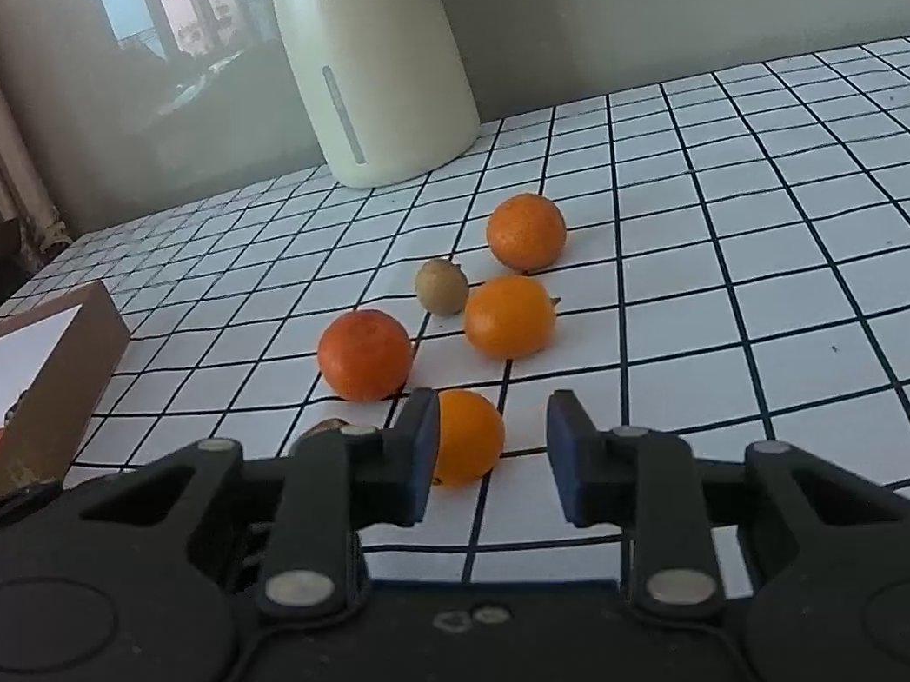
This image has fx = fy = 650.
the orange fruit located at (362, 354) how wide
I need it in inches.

Roughly 1.5 in.

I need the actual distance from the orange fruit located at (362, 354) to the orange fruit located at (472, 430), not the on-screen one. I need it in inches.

Around 2.8 in, point to point.

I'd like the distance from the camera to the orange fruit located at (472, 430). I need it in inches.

Approximately 7.9 in.

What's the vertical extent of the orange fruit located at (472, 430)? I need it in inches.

It stands 1.1 in high.

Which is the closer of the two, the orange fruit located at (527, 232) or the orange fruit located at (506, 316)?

That would be the orange fruit located at (506, 316).

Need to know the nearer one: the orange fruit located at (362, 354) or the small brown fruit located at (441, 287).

That would be the orange fruit.

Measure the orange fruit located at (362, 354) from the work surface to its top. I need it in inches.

Its top is 1.3 in up.

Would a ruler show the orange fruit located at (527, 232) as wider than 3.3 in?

no

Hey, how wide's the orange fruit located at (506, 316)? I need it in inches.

Close to 1.4 in.

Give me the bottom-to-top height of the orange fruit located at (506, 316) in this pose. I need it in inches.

I'd say 1.2 in.

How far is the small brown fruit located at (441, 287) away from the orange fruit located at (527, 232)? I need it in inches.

I'd say 1.9 in.

